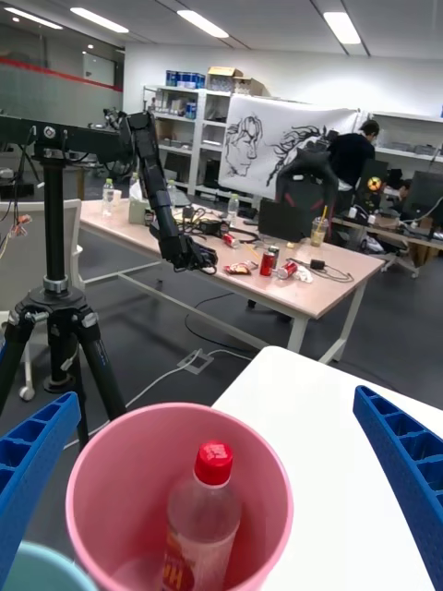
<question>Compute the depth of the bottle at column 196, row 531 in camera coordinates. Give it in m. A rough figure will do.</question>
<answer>0.3 m.</answer>
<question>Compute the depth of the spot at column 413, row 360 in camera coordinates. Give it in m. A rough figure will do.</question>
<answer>2.6 m.</answer>
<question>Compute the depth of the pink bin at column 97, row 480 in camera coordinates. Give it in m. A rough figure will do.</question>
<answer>0.3 m.</answer>
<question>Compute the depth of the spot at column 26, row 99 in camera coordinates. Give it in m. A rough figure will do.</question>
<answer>5.9 m.</answer>
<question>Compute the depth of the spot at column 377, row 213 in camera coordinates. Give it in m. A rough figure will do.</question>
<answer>3.4 m.</answer>
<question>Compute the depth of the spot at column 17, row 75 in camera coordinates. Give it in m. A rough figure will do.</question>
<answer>5.8 m.</answer>
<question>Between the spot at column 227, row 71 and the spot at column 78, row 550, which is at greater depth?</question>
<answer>The spot at column 227, row 71.</answer>
